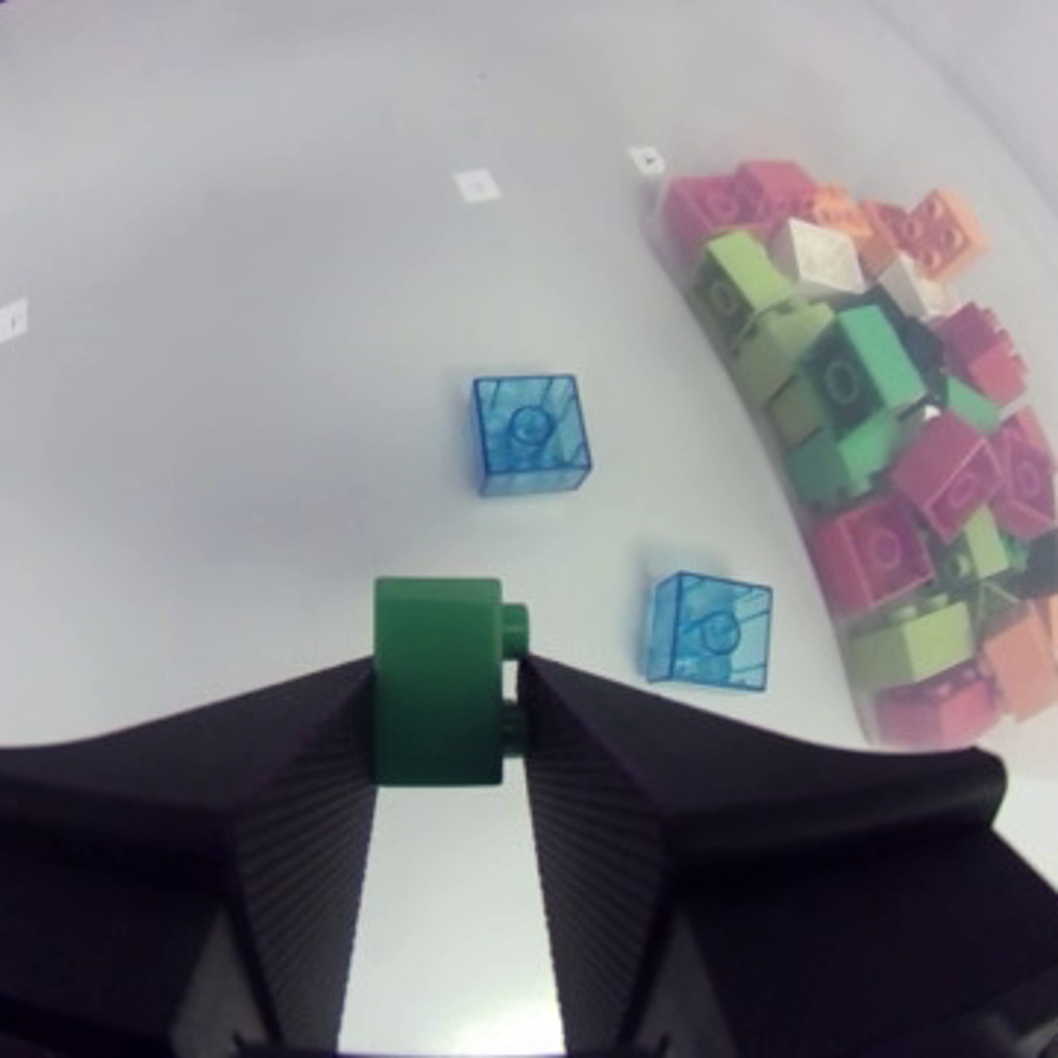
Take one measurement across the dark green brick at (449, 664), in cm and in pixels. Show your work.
Actual size ~ 3.3 cm
Opposite edges: (449, 577), (449, 786)
Size in pixels = 786 - 577 = 209 px
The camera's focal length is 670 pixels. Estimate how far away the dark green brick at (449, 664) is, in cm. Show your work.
Distance from the camera = focal length * actual size / size in pixels = 670 * 3.3 / 209 = 10.6 cm
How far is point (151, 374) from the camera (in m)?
0.215
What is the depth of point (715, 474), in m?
0.218
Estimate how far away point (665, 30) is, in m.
0.318
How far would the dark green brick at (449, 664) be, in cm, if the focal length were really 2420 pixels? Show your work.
Distance from the camera = focal length * actual size / size in pixels = 2420 * 3.3 / 209 = 38.2 cm
